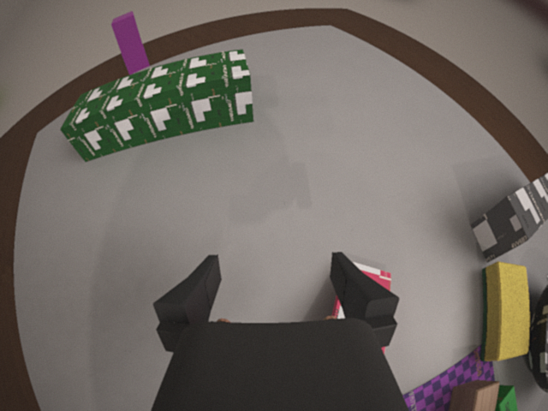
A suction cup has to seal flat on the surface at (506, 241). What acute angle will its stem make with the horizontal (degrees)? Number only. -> 0
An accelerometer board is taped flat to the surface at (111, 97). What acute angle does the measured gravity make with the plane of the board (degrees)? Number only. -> 90
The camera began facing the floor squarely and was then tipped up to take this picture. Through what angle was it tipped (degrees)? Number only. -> 30
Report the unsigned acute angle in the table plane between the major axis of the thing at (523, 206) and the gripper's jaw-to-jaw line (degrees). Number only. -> 13
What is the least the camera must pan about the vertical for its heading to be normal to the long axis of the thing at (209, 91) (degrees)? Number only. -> 12
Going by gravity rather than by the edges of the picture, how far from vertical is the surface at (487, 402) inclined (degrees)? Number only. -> 90
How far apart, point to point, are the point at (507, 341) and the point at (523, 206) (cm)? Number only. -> 14
